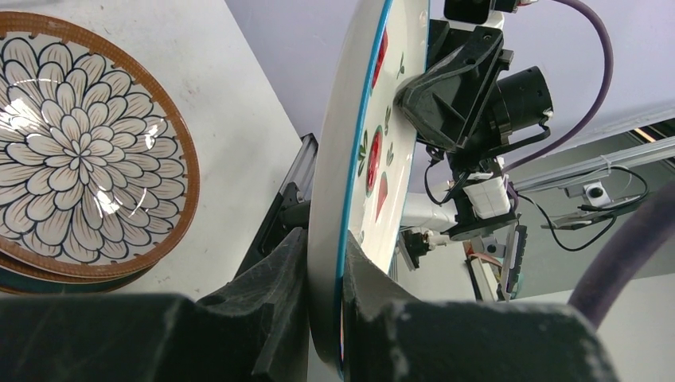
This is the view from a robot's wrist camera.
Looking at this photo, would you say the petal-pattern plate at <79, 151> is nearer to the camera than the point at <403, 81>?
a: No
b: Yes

a

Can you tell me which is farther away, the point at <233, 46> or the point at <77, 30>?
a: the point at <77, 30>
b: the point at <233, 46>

b

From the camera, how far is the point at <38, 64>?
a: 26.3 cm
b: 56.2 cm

a

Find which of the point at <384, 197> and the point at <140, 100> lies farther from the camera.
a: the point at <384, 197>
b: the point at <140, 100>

b

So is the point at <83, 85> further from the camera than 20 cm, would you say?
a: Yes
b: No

a

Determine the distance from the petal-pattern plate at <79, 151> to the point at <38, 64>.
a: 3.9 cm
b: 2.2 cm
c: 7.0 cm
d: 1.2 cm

c

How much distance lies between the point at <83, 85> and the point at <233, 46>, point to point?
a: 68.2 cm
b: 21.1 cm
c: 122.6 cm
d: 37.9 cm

d

